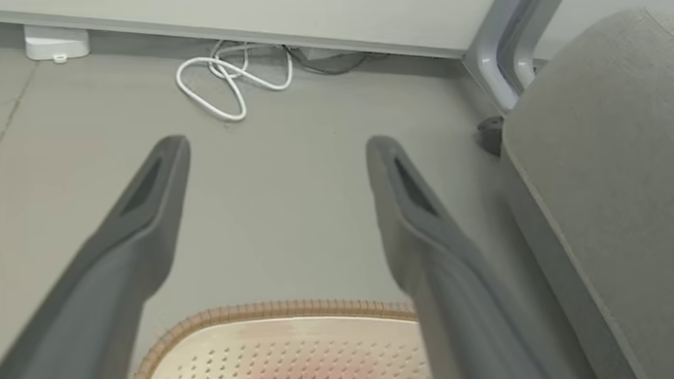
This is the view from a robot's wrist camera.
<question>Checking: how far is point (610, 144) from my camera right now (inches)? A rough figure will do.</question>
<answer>19in</answer>
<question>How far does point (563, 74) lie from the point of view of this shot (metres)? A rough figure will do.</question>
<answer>0.54m</answer>
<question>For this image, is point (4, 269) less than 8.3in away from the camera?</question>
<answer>no</answer>
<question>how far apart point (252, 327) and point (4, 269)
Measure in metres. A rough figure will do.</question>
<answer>0.30m</answer>
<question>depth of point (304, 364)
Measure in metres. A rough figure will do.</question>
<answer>0.43m</answer>
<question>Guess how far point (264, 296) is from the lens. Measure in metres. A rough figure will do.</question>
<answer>0.54m</answer>
